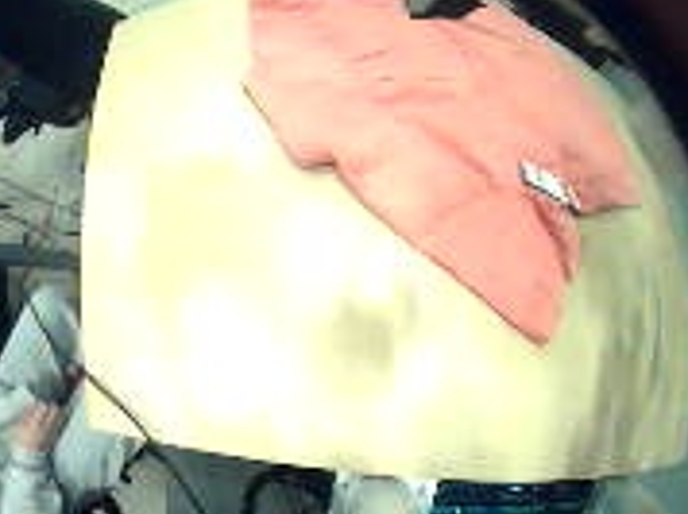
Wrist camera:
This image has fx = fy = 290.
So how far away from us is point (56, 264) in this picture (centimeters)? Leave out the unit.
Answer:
87.1
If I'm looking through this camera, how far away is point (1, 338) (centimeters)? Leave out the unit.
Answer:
90.8
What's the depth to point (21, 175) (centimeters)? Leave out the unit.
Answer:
117.6
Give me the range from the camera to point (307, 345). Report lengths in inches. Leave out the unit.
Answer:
11.8
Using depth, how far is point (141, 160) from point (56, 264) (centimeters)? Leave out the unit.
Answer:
107.1
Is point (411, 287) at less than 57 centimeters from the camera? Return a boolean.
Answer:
true
